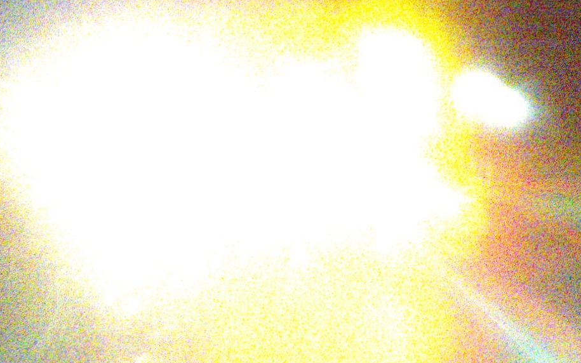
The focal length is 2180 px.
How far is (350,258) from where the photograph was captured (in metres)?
23.8

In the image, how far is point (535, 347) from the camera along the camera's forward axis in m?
15.7

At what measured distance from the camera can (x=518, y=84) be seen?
54958 mm

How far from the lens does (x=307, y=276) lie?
78.4 feet

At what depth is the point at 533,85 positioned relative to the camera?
54958 millimetres

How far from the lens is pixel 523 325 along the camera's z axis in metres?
16.9

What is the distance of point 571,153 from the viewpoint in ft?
180

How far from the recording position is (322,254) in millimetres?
23822
